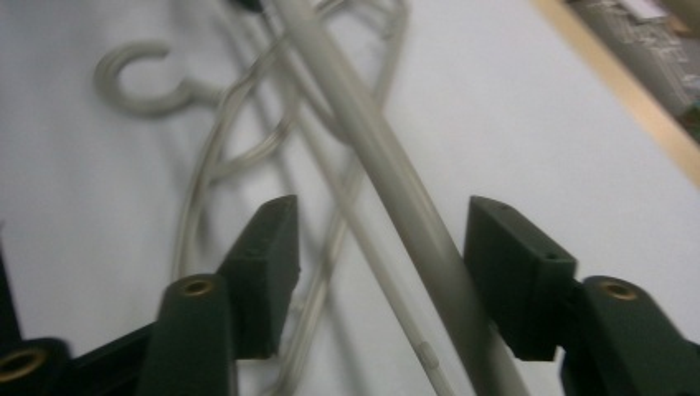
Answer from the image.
**Question:** Find how much deeper point (309, 358) is than point (256, 352) in this image. Answer in millimetres.
**Answer:** 123mm

**Question:** Find how much deeper point (647, 216) is than point (104, 236) in this image. Answer in millimetres.
**Answer:** 105mm

**Question:** Find how much deeper point (238, 47) is than point (193, 188) in this image. Answer in millimetres.
**Answer:** 60mm

**Question:** If you measured straight from point (487, 228) to point (309, 358) with a ruler, what would you get, in millimetres?
**Answer:** 143mm

**Question:** What's the distance from my viewpoint to point (487, 228), in millimetres?
**Answer:** 90mm

